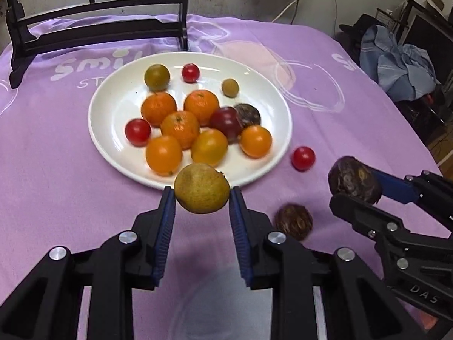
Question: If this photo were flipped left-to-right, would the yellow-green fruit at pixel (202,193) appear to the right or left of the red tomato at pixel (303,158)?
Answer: right

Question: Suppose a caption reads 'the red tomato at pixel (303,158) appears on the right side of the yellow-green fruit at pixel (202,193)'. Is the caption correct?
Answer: yes

